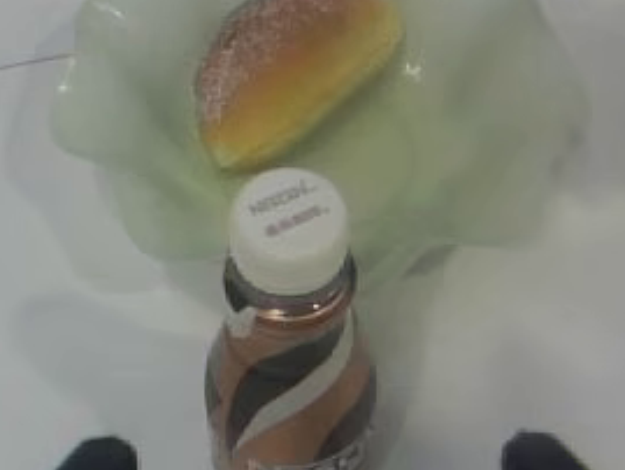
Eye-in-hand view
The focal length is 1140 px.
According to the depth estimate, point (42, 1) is 57.8 cm from the camera.
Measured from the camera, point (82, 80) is 48.3 cm away.
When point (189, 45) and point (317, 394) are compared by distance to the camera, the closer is point (317, 394).
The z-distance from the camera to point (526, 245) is 49.5 cm.
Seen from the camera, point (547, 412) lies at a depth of 44.9 cm.
